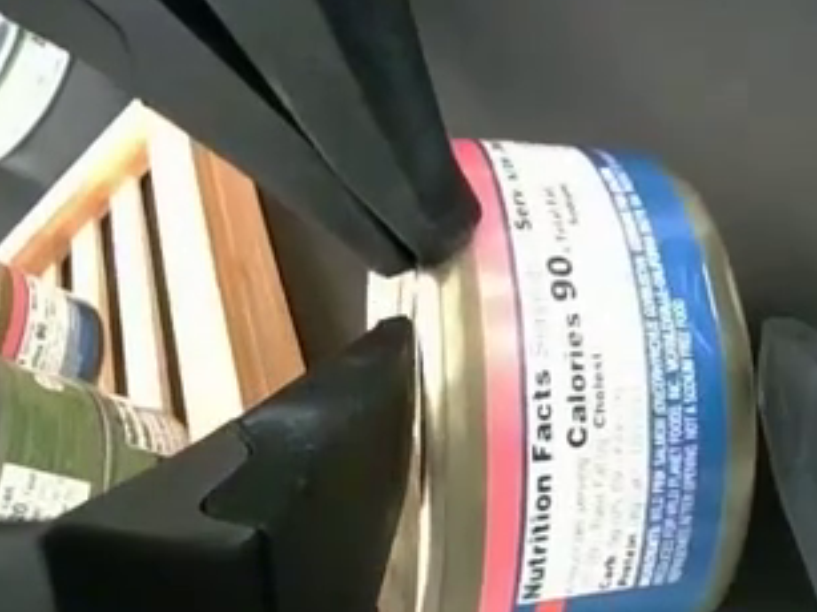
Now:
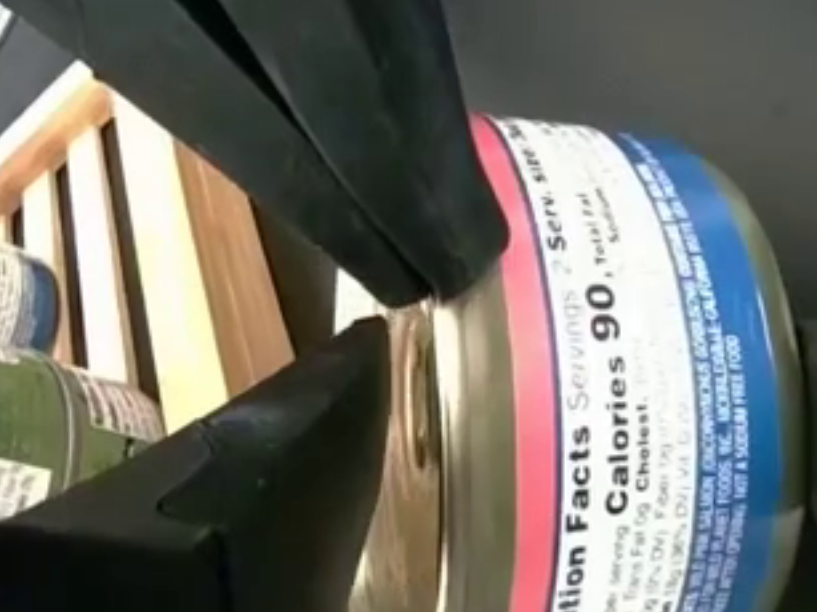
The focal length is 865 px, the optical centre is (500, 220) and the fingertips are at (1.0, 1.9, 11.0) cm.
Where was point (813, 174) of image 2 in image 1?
[773, 189]
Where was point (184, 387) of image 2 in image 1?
[208, 409]
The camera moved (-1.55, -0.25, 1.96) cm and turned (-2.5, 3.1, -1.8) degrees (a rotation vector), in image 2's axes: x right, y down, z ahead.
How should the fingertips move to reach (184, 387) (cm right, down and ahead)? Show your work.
Match in image 1: (208, 409)
Lens distortion: small
Corrected for the turn = (208, 409) rotated by (2.5, -3.1, 1.8) degrees = (152, 363)
Shift in x = 152 − 184 = -32 px
Pixels from centre = 152 − 500 = -348 px
Depth = (focal length × move right − pixels from centre × move ahead) / shift = (865 × (-1.55) − (-348) × 1.96) / (-32) = (-1340.75 − (-682.08)) / (-32) = -658.67 / (-32) = 20.6 cm
Right of the camera = (x − centre x) × depth / focal length = (184 − 500) × 20.6 / 865 = -7.5 cm
Down from the camera = (y − centre y) × depth / focal length = (387 − 220) × 20.6 / 865 = 4.0 cm
Offset = (right, down, depth) − fingertips = (-7.5, 4.0, 20.6) − (1.0, 1.9, 11.0) = (-8.5, 2.1, 9.6) cm
Is that point where the fingertips would close? no
